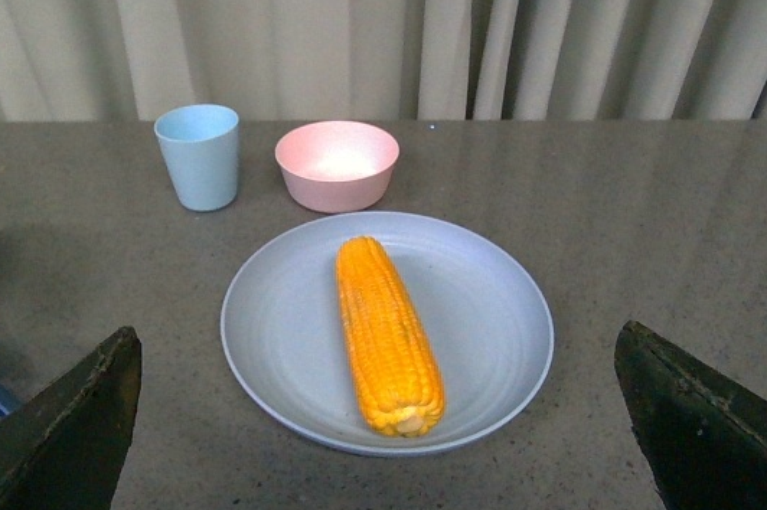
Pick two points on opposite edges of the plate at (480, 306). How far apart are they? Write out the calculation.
Actual size ≈ 21.4 cm
Opposite edges: (221, 334), (552, 334)
Size in pixels = 552 - 221 = 331 px
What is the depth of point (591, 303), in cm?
43.6
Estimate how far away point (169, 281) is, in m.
0.46
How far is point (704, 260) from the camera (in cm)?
48.0
